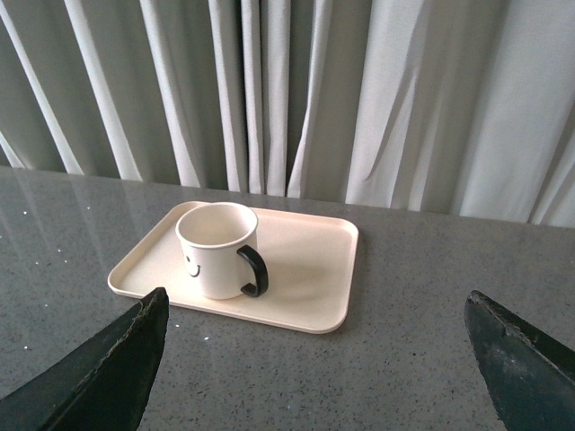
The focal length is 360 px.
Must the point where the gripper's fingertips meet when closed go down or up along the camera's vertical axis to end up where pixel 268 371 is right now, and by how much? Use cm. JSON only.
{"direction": "down", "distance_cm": 12.7}

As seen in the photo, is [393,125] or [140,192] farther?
[140,192]

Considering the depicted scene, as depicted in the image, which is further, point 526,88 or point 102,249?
point 102,249

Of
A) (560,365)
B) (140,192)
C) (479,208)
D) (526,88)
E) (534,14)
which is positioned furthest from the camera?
(140,192)

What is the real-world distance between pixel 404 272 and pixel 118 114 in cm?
54.6

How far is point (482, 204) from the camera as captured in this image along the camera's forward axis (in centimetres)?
56.6

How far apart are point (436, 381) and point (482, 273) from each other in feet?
0.639

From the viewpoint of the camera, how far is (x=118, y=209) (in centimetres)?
62.5

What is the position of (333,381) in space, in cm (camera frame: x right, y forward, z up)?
(4.4, 34.2, -15.5)

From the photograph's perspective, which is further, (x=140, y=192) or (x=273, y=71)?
(x=140, y=192)

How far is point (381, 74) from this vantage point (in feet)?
1.581

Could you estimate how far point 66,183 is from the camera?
28.29 inches

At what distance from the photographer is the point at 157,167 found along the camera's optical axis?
72.1cm

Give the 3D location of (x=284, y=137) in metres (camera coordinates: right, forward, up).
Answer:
(-0.006, 0.585, 0.134)

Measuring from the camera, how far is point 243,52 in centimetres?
52.3

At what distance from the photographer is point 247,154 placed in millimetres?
640

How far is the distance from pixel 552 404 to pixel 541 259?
519 mm

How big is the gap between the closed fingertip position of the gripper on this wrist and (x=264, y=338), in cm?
30.6

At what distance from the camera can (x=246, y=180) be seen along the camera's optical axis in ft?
2.188

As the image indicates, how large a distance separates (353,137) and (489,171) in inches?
8.33

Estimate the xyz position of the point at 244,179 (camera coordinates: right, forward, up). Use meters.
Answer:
(-0.080, 0.663, 0.075)

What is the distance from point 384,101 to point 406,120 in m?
0.043

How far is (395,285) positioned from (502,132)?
266mm

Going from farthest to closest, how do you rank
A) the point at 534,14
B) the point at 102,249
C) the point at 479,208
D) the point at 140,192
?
the point at 140,192 > the point at 479,208 > the point at 102,249 > the point at 534,14

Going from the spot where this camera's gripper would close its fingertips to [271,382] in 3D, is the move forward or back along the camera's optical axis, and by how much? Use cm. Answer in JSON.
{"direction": "forward", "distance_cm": 24.0}

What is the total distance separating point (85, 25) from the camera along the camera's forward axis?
1.794 feet

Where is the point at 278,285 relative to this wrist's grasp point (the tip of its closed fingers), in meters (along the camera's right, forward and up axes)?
(-0.019, 0.355, -0.062)
